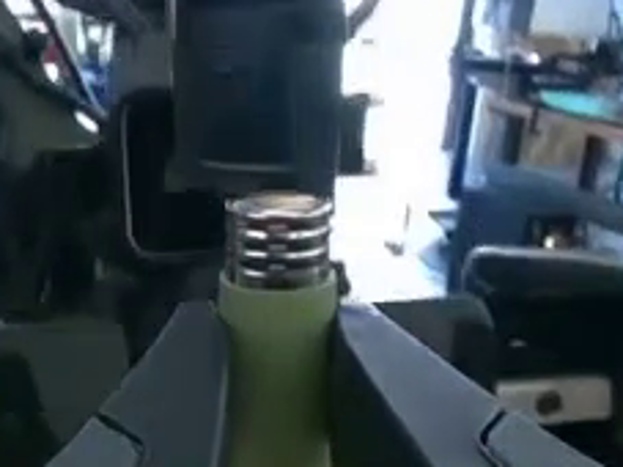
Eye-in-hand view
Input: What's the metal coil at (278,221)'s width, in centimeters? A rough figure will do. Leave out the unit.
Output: 1
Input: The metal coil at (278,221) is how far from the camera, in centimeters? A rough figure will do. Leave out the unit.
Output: 10
